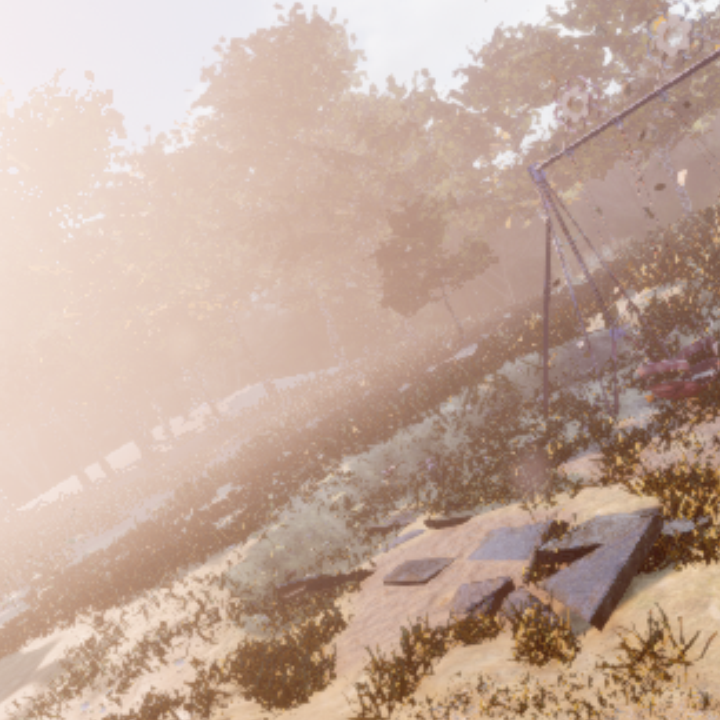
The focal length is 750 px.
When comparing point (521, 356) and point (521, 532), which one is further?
point (521, 356)

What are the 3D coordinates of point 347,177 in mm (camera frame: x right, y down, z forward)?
(-1037, -12589, 53710)

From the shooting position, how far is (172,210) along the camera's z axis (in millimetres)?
65670

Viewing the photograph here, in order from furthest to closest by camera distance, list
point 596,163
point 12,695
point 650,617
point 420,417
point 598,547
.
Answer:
point 596,163 → point 420,417 → point 12,695 → point 598,547 → point 650,617

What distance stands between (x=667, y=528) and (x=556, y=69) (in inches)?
1977

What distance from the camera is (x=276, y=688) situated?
440 inches

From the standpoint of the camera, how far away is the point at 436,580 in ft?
43.9

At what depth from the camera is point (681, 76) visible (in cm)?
1539

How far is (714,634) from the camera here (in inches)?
299

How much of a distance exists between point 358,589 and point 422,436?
396 inches

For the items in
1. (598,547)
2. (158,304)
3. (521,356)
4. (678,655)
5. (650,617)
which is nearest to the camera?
(678,655)

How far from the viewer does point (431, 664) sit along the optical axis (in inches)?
375

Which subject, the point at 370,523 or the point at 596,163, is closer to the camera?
the point at 370,523

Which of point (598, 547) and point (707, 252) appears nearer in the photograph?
point (598, 547)

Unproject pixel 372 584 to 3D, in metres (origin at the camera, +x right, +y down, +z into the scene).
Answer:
(0.23, 4.54, 14.84)

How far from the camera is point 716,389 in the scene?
53.2ft

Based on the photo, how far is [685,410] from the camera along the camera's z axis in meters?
15.7

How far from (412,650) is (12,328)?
53.5m

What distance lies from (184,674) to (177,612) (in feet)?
8.60

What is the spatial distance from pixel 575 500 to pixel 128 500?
145ft

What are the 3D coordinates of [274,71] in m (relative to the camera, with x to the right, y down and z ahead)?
(-6.28, -20.38, 54.89)

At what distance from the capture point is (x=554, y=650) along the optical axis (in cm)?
882

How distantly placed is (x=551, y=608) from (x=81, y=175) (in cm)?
6863
